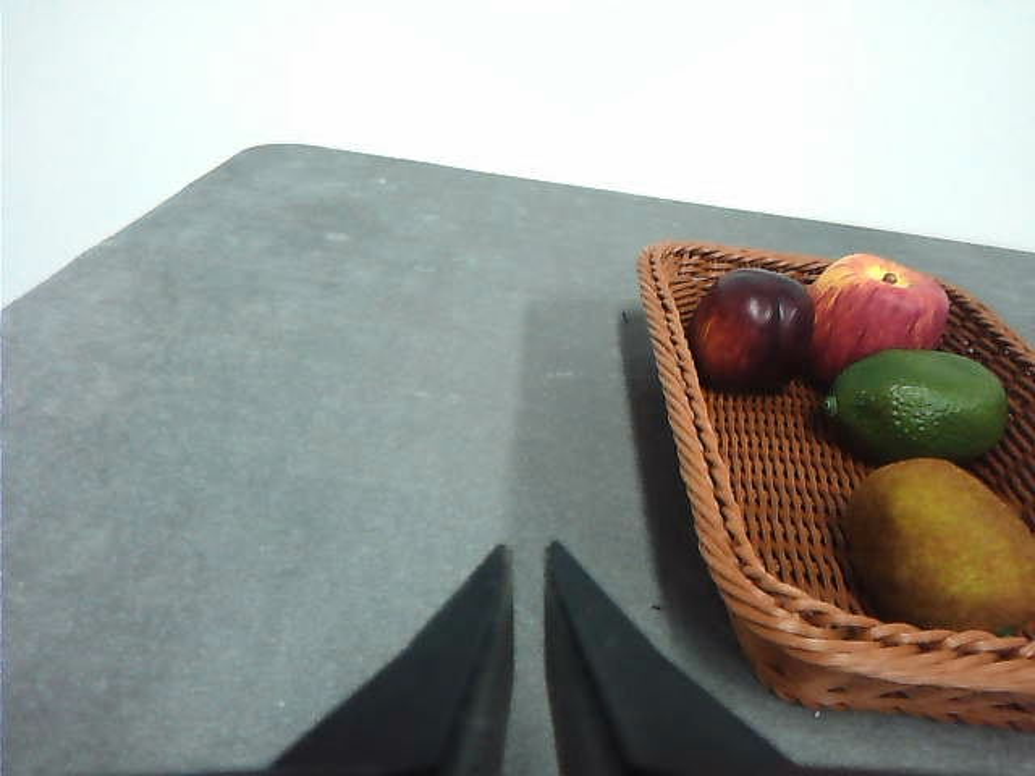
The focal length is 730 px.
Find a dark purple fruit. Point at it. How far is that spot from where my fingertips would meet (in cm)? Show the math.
Where the fingertips would meet: at (535, 565), depth ≈ 12.3 cm
Dark purple fruit: at (751, 328), depth ≈ 36.4 cm
Forward = object depth - fingertip depth = 36.4 - 12.3 = 24.1 cm
Right of the fingertips ≈ 10.8 cm
Down from the fingertips ≈ -5.9 cm
Total distance = sqrt(forward^2 + right^2 + down^2) = sqrt(24.1^2 + 10.8^2 + (-5.9)^2) = 27.1 cm
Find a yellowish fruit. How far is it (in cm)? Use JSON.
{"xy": [942, 542], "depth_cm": 24.8}
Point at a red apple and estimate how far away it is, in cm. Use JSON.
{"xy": [874, 311], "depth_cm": 36.8}
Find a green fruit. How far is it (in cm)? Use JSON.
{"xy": [917, 403], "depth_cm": 32.9}
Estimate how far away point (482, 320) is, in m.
0.450
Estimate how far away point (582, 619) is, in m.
0.094
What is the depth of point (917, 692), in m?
0.232
